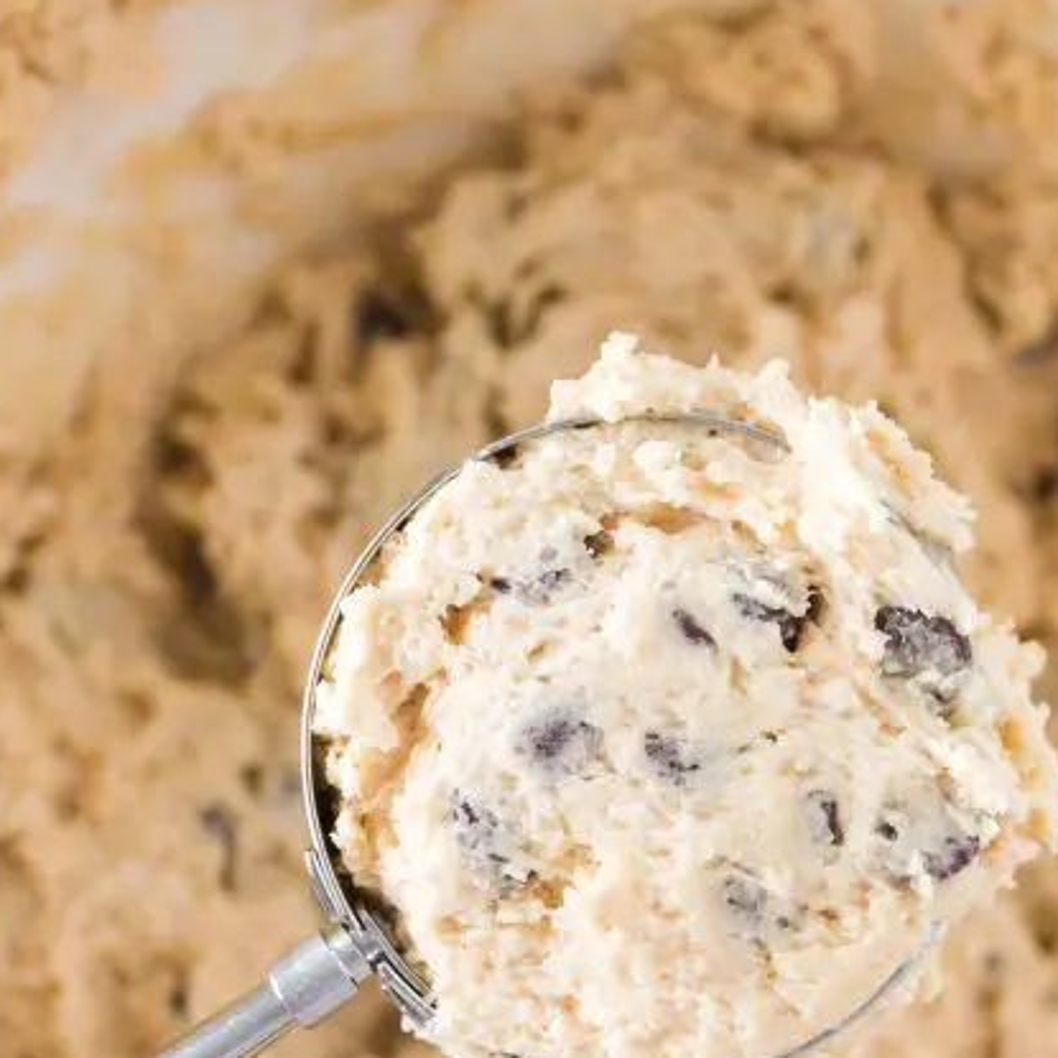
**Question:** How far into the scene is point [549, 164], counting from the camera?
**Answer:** The camera is 345 mm from point [549, 164].

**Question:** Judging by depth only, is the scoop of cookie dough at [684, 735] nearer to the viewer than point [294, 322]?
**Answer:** yes

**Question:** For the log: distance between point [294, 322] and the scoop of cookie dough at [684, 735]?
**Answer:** Approximately 85 mm.

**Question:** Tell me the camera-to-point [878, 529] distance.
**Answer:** That's 271 mm.

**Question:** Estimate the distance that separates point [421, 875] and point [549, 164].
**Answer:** approx 88 mm

